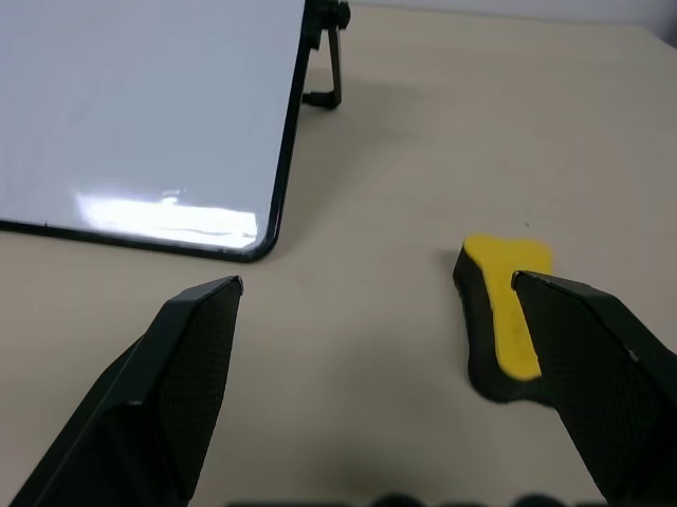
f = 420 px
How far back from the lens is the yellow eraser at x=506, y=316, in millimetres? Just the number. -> 154
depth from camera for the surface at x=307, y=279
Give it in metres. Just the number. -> 0.181
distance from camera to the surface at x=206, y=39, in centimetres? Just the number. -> 20.1
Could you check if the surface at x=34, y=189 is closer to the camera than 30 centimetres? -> Yep.
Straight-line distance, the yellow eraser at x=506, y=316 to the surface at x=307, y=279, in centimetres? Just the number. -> 8.1
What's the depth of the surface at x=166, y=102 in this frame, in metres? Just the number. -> 0.195
